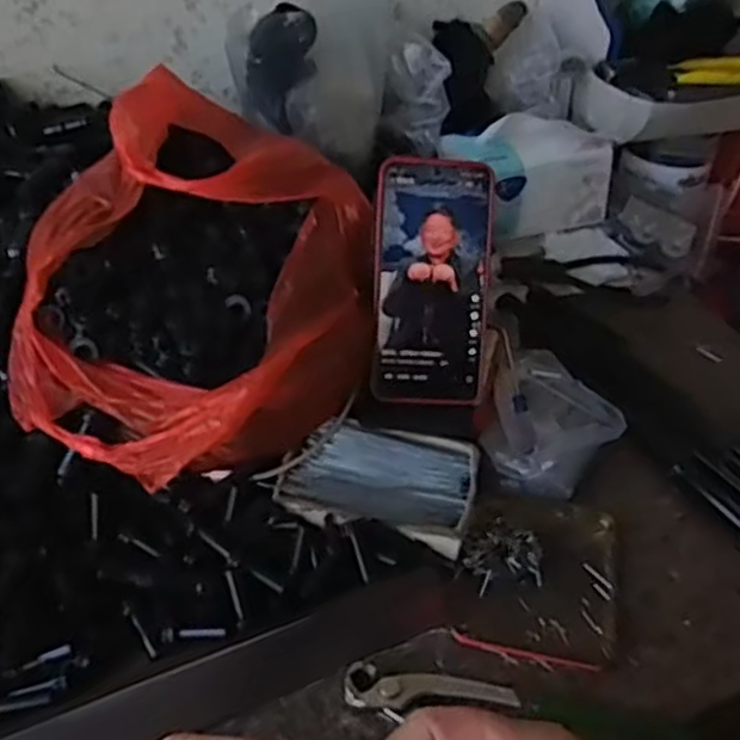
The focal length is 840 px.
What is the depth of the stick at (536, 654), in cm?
51.0
